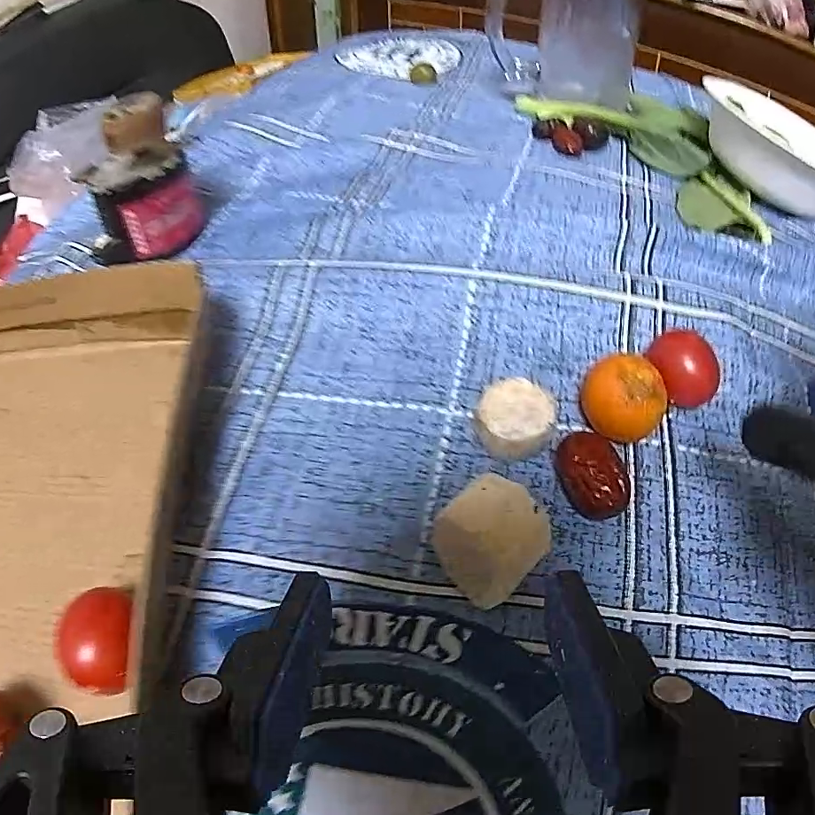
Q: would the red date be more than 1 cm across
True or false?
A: True
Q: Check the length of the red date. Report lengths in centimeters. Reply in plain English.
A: At full length, the red date measures close to 3.2 cm.
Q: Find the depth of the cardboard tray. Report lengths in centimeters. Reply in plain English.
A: The range from the camera to the cardboard tray is 20.1 cm.
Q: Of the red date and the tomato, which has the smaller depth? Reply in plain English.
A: From the camera's viewpoint, the closer of the red date and the tomato is the tomato.
